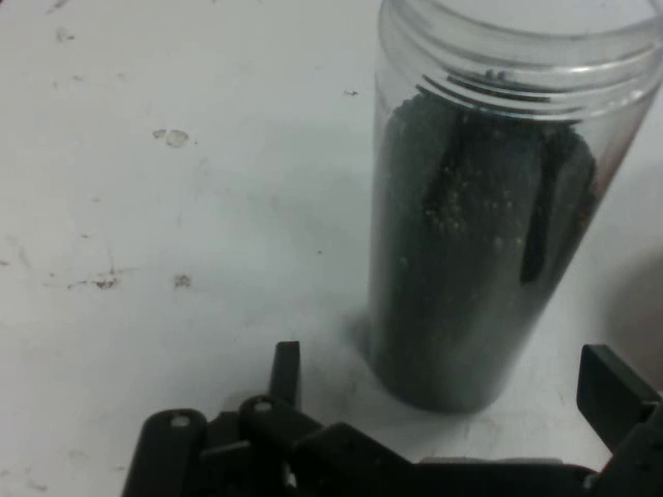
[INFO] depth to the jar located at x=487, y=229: 0.158 meters
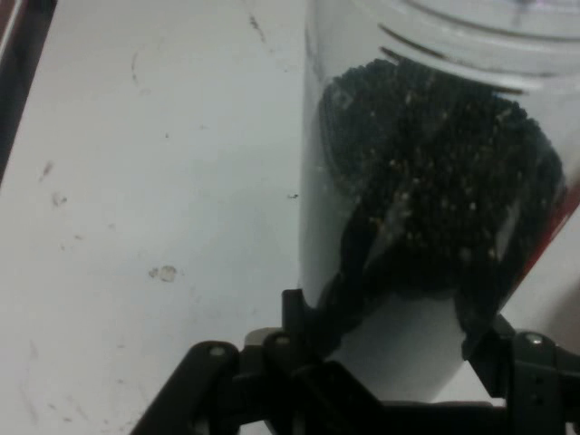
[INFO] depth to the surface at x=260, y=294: 0.356 meters
